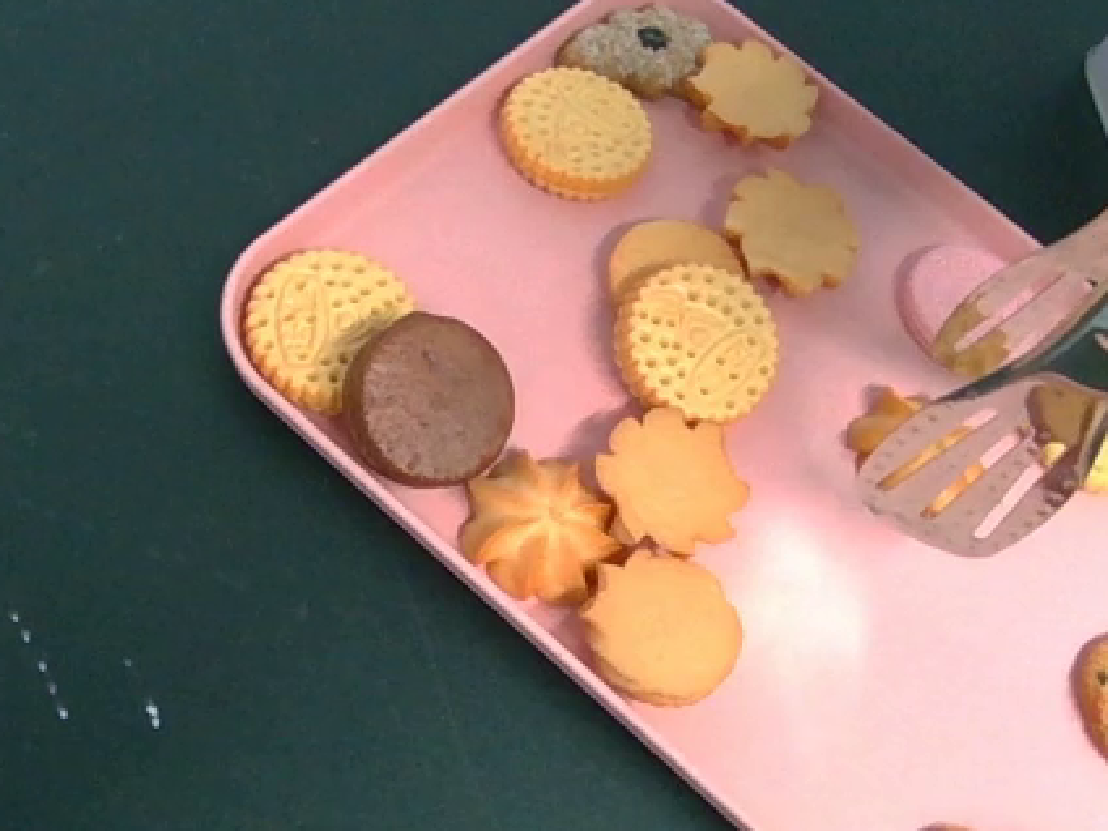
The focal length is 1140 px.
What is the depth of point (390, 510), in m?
0.285
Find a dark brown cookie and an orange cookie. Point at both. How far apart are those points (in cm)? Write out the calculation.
Dark brown cookie: pixel (427, 395), depth ≈ 28.5 cm
Orange cookie: pixel (675, 487), depth ≈ 30.0 cm
Gap across the image ≈ 6.8 cm
Depth gap = 30.0 - 28.5 = 1.5 cm
Straight-line distance = √(gap across the image² + depth gap²) = √(6.8² + 1.5²) = 7.0 cm
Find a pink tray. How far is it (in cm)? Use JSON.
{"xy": [850, 748], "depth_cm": 29.5}
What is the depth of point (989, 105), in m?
0.407
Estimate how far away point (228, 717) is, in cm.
27.1
